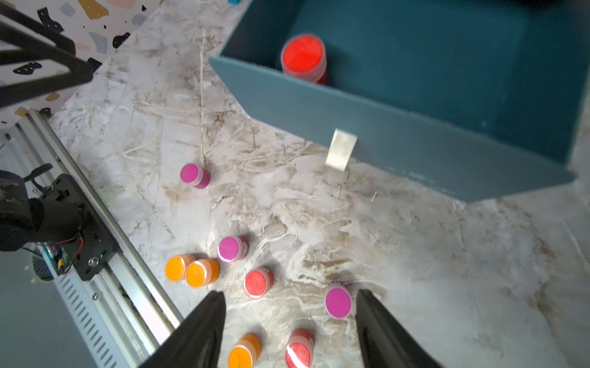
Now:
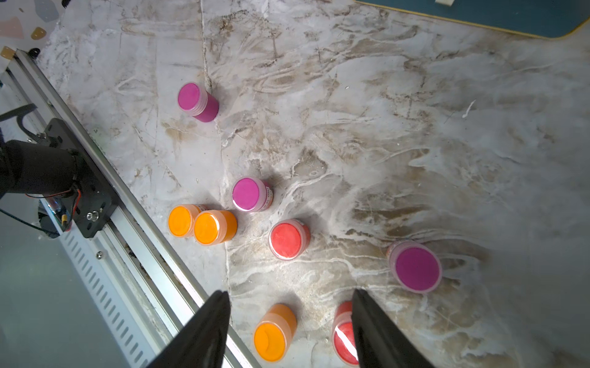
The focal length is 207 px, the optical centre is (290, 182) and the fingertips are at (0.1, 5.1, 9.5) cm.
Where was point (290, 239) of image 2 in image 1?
[258, 282]
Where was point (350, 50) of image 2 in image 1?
[304, 149]
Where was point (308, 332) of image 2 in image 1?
[269, 355]
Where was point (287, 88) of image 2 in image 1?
[261, 170]
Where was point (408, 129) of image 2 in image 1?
[339, 206]
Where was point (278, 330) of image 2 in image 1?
[247, 353]
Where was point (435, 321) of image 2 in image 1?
[355, 341]
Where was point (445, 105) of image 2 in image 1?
[361, 192]
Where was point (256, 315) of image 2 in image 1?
[230, 344]
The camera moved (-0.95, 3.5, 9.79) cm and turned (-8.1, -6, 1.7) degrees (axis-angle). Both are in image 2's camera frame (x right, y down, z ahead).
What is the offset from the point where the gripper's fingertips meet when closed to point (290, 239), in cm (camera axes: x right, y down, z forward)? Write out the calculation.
In image 1: (258, 282)
Lens distortion: small, but non-square pixels can throw off triangulation
Depth ≈ 18.3 cm
Right of the camera ≈ 0.0 cm
Down from the camera ≈ 4.7 cm
Offset = (right, down, depth) - fingertips = (0.0, 4.7, 18.3) - (0.1, 5.1, 9.5) = (-0.1, -0.4, 8.8) cm
Between the fingers? no
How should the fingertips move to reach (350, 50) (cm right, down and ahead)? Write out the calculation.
In image 1: (304, 149)
Lens distortion: small, but non-square pixels can throw off triangulation
Depth ≈ 22.2 cm
Right of the camera ≈ 6.4 cm
Down from the camera ≈ -13.3 cm
Offset = (right, down, depth) - fingertips = (6.4, -13.3, 22.2) - (0.1, 5.1, 9.5) = (6.3, -18.4, 12.7) cm
Between the fingers? no
